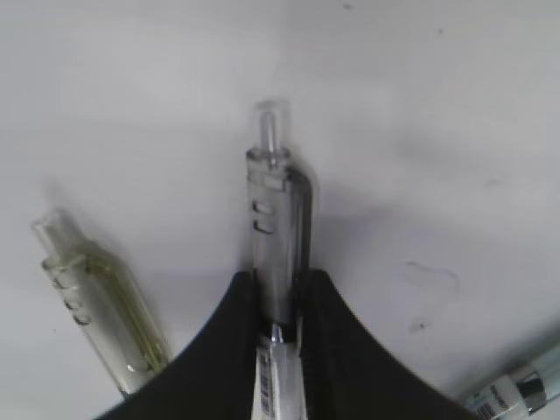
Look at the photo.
Is it more than 30 centimetres from the camera to the pen at (278, 236)? No.
What's the distance between the pen at (278, 236) and point (468, 331)? Measure in centimetres. Reply in plain English. About 6.5 centimetres.
What's the distance to point (468, 331) from the camera position? Measure in centimetres. Reply in plain English. The camera is 12.5 centimetres from point (468, 331).
From where this photo was taken, how far away is point (315, 368)? Measure in centimetres. Reply in plain English. Close to 8.8 centimetres.
Camera distance of point (500, 169)? Measure in centimetres. Reply in plain English. 10.7 centimetres.
Taking point (365, 340) as the reference, how far behind it is point (283, 213) in depth? Measure in centimetres. Reply in plain English. by 2.2 centimetres
Quick one: depth of point (499, 106)? Measure in centimetres. Reply in plain English. It's 10.1 centimetres away.
depth from camera for point (325, 132)
Measure in centimetres. Reply in plain English. Somewhere near 10.7 centimetres.
